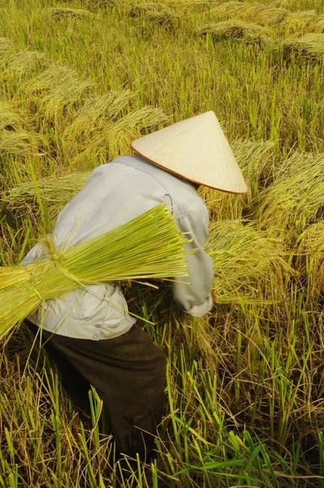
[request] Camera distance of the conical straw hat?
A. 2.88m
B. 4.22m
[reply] A. 2.88m
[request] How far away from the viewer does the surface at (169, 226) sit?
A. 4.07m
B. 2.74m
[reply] B. 2.74m
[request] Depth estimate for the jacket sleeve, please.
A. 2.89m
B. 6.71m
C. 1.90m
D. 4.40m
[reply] A. 2.89m
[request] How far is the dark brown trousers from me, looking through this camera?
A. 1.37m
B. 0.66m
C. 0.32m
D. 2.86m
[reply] D. 2.86m
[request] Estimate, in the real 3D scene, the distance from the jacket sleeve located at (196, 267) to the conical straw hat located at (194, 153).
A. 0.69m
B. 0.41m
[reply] B. 0.41m
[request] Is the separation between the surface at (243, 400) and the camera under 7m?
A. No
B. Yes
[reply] B. Yes
